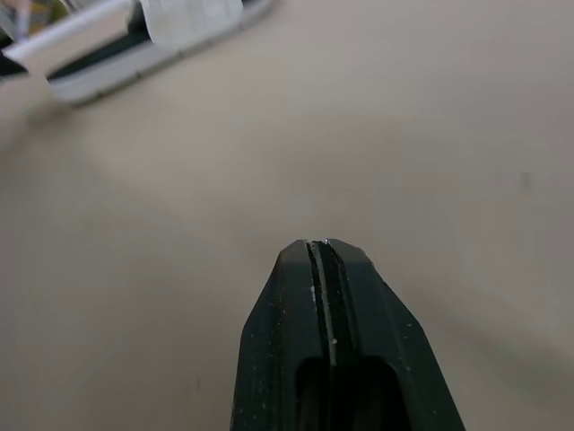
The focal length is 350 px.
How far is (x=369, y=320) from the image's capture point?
62 millimetres

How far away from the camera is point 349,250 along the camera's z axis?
3.12 inches

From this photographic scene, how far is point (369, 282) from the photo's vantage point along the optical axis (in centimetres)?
7.0

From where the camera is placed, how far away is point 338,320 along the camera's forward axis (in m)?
0.062

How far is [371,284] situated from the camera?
0.069 m

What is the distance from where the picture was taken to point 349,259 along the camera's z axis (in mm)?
75

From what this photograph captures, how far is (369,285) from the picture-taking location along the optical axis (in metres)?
0.069

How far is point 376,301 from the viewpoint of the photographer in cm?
6.6

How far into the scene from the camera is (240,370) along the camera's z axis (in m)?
0.059
